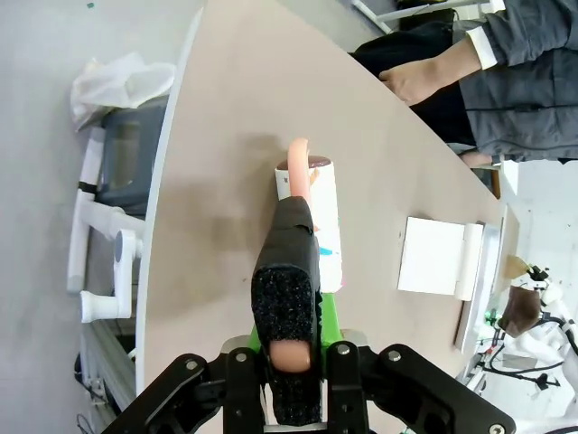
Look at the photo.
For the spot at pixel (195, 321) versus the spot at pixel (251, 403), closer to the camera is the spot at pixel (251, 403).
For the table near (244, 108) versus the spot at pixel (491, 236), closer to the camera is the table near (244, 108).
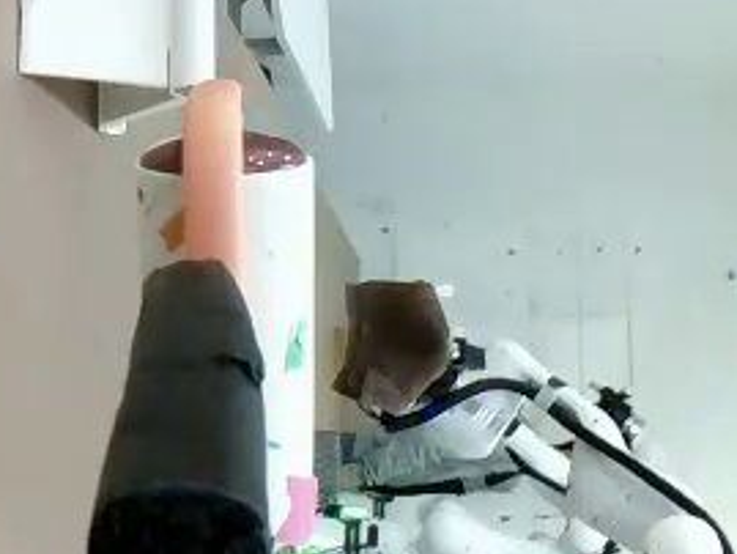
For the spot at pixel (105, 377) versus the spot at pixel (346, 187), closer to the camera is the spot at pixel (105, 377).
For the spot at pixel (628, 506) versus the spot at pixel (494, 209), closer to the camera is the spot at pixel (628, 506).
